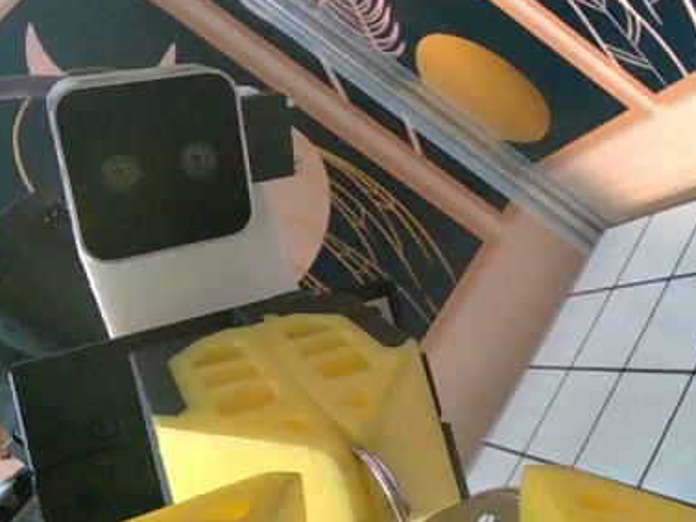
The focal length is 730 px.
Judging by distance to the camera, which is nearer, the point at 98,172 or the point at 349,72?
the point at 98,172

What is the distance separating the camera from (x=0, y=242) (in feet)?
0.78

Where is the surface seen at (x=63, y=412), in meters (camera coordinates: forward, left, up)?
(0.168, 0.063, -0.034)

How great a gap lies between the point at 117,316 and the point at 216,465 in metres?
0.07

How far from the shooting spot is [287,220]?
87.0 cm

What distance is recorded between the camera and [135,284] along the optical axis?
179 mm

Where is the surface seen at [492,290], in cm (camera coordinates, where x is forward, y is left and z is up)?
(90.6, -18.1, -3.7)

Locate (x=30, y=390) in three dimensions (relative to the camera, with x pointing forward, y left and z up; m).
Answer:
(0.165, 0.069, -0.028)

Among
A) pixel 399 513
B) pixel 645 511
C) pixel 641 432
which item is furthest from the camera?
pixel 641 432

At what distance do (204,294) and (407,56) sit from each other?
2.380ft

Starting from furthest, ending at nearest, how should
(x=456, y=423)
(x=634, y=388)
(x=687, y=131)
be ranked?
1. (x=456, y=423)
2. (x=687, y=131)
3. (x=634, y=388)

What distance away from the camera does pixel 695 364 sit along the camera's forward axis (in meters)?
0.55

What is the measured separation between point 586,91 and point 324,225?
0.34m

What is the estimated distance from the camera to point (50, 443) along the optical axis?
0.17 m

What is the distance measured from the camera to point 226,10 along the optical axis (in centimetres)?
88.5

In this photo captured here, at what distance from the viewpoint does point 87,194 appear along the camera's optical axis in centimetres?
16.9

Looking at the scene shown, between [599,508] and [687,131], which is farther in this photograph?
[687,131]

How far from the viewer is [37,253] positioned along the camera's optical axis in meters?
0.24

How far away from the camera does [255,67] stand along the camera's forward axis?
0.88m

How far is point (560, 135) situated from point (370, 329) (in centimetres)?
71.3

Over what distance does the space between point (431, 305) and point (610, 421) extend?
1.035 feet

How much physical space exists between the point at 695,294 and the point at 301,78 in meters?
0.52

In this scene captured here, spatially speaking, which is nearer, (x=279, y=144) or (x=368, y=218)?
(x=279, y=144)
